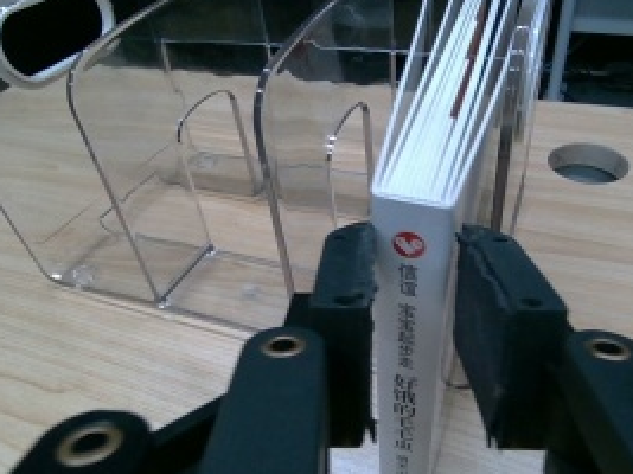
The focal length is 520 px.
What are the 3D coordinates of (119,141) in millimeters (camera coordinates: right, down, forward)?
(-81, -40, 225)

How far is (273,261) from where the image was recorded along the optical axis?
285 millimetres

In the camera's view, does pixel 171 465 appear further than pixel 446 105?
No

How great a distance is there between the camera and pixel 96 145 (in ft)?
0.700

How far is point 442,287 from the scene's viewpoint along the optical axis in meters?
0.102

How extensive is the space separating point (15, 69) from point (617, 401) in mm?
288

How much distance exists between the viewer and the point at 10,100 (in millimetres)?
264

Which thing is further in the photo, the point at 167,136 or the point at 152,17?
the point at 167,136

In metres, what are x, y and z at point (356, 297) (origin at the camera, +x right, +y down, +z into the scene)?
(0.006, 0.009, 0.077)

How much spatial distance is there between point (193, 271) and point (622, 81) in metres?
1.927

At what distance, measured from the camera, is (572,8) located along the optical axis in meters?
1.464

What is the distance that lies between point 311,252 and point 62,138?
0.161m

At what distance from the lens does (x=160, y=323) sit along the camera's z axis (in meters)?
0.266

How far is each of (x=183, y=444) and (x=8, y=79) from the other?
0.826 ft

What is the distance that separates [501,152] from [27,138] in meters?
0.238

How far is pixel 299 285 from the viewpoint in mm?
214

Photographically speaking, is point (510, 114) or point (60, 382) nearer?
point (510, 114)

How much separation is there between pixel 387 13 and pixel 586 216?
157 millimetres

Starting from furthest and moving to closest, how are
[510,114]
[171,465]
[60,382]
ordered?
[60,382] → [510,114] → [171,465]

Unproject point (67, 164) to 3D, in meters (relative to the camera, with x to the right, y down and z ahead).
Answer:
(-0.134, -0.039, 0.298)

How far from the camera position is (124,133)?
0.228 meters

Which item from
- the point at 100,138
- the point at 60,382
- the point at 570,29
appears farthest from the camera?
the point at 570,29

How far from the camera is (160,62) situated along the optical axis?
0.795ft
